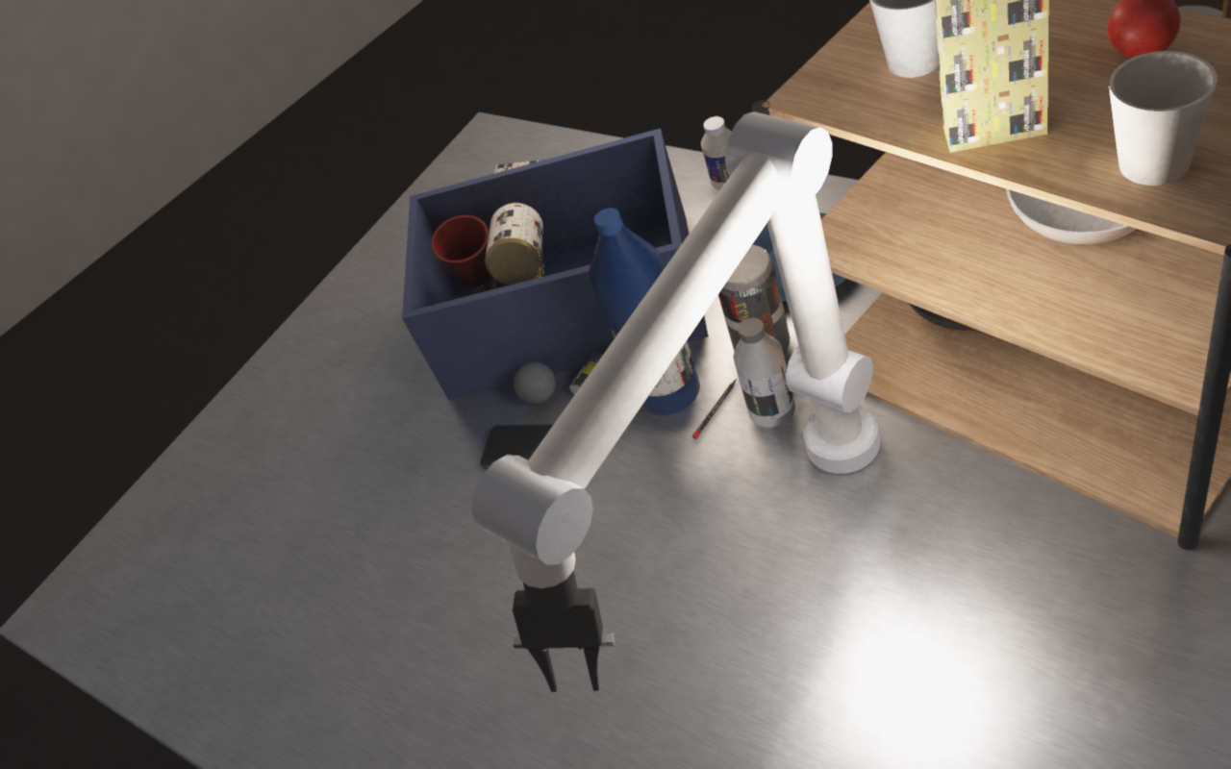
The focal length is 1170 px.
Camera-wise, the jar seen at (754, 297) or the cup seen at (463, 245), which is closer?
[A] the cup
[B] the jar

[B]

Camera-wise, the bottle seen at (715, 151) or point (889, 48), which is closer?
[A] the bottle seen at (715, 151)
[B] point (889, 48)

[B]

Camera-wise, point (400, 736) or the can seen at (515, 244), which is closer?
[A] point (400, 736)
[B] the can seen at (515, 244)

[A]

Camera-wise, point (283, 257) or point (792, 752), which is closer?
[A] point (792, 752)
[B] point (283, 257)

[A]

Camera-wise, point (1079, 747) or point (945, 327), which is closer?
[A] point (1079, 747)
[B] point (945, 327)

[A]

Estimate the camera's range to point (607, 751).
[A] 0.81 metres
[B] 1.25 metres

[B]

Judging from the image, how far is the bottle seen at (715, 151) from the cup seen at (463, 245)?
[A] 0.40 metres
[B] 0.81 metres

[A]

What distance is there between the can seen at (515, 244) and the jar seen at (754, 297)?
[A] 0.60 metres
[B] 1.10 metres
[C] 0.33 metres

[C]

